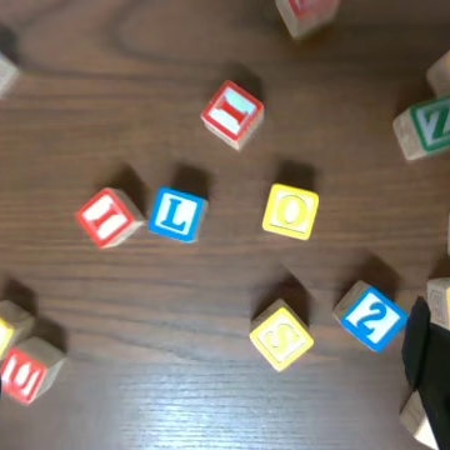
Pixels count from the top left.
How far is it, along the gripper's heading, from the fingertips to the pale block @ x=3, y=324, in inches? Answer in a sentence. In the pointing direction, the distance still to close between the jaws and the pale block @ x=3, y=324 is 6.1 in.
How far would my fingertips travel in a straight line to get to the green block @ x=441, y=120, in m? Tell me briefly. The green block @ x=441, y=120 sits 0.227 m from the gripper's fingertips.
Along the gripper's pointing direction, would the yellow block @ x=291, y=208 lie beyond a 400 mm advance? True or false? false
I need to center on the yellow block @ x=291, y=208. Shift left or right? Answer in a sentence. The lateral correction needed for the yellow block @ x=291, y=208 is to the right.
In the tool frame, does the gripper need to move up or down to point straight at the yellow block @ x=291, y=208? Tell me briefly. Move the gripper down.
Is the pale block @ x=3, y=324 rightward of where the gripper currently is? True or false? false
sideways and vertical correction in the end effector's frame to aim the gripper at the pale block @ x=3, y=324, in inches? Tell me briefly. Go 5.3 in to the left and 4.3 in down.
